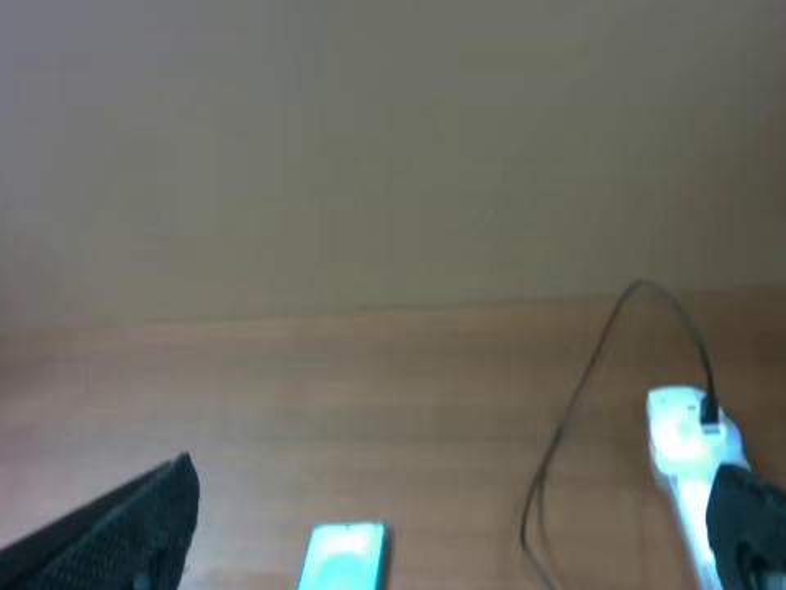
How big a vertical shift, in the gripper's frame, aims the gripper at the phone @ (347, 546), in centimeters? A rough figure will do. -> 32 centimetres down in the tool frame.
How far would the fingers have to move in a straight line to touch the white power strip @ (693, 448), in centimeters? A rough figure will do. -> 40 centimetres, roughly.
Quick one: is the phone @ (347, 546) leftward of the tool tip? Yes or no? -> Yes.
How far must the jaws travel forward to reach the level of the phone @ (347, 546), in centimeters? A rough figure will do. -> 25 centimetres more.
